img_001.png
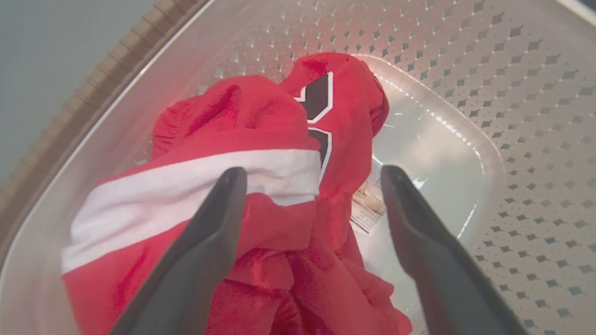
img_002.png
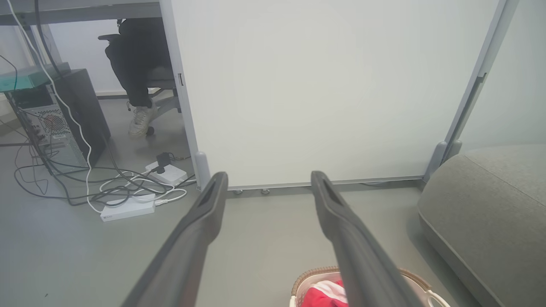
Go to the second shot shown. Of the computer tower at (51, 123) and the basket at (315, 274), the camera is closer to the basket.
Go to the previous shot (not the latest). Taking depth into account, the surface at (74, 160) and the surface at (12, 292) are 58 mm apart.
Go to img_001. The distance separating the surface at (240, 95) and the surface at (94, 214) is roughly 81 mm.
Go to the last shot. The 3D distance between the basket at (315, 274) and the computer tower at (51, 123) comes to 1260 mm.
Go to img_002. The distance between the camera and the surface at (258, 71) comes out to 616 mm.
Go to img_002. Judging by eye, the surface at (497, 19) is 609 mm from the camera.
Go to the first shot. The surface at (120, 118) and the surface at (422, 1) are 173 mm apart.
